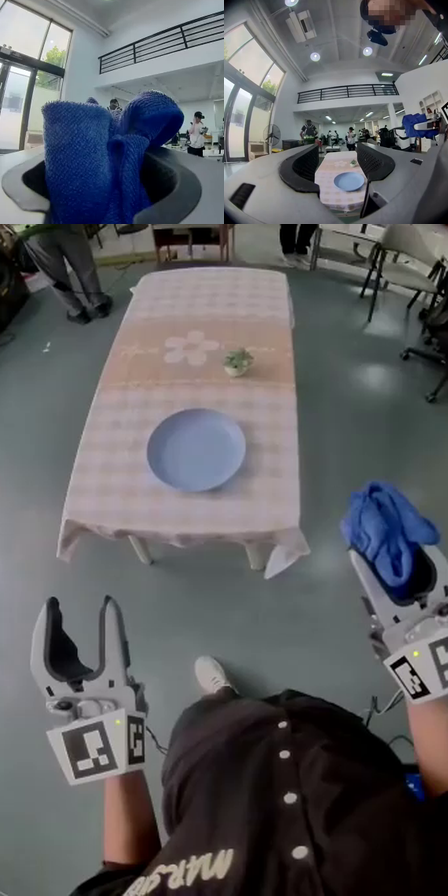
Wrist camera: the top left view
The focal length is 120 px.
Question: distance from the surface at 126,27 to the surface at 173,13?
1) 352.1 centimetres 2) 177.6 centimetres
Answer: 2)

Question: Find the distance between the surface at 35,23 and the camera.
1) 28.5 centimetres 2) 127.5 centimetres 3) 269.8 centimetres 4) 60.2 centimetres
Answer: 3)

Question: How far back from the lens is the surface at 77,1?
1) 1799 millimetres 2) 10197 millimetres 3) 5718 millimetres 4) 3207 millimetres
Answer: 4)

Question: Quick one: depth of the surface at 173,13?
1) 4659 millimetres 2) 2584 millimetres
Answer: 2)

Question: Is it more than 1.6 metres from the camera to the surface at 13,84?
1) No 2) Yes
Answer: 2)

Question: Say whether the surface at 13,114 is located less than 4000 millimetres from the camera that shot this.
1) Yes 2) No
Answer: 1)

